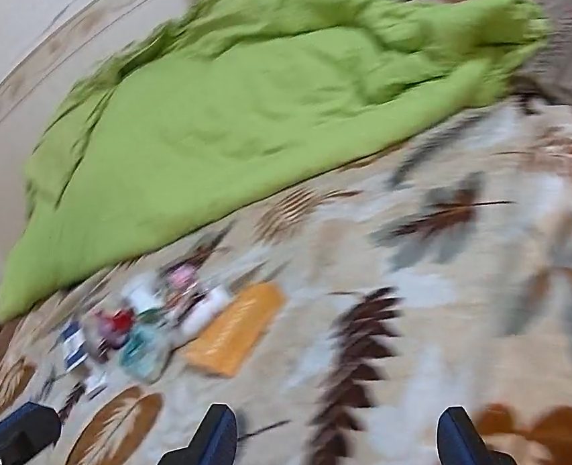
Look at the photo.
Question: Depth of point (154, 329) from the viewer?
Answer: 41.6 centimeters

Question: What's the range from the camera to point (443, 129)?
Answer: 58.4 centimeters

Question: In this picture, how far from the camera is point (457, 275)?
Answer: 31.5 centimeters

Question: What's the depth to point (530, 453)?
Answer: 17.3 centimeters

Question: Between point (443, 129) and point (286, 161), what's the distance?
Answer: 24.9 centimeters

Question: From where this photo was taken, how far away is point (186, 348)?
Answer: 42.2 centimeters

Question: Let me know the depth of point (393, 232).
Answer: 41.7 centimeters

Question: How far are point (530, 453) and point (154, 329) from each other?
Answer: 36.9 centimeters

